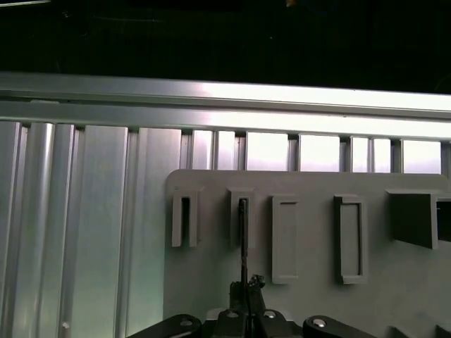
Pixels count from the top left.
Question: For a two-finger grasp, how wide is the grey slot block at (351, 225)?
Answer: ~20 millimetres.

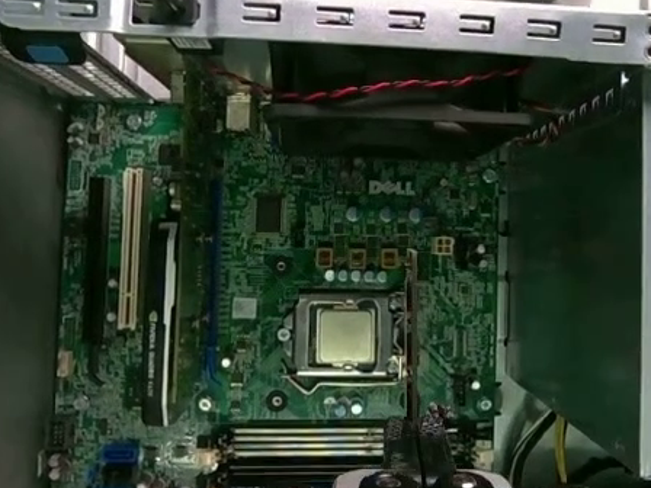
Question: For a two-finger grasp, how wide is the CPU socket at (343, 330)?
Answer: ~58 millimetres.

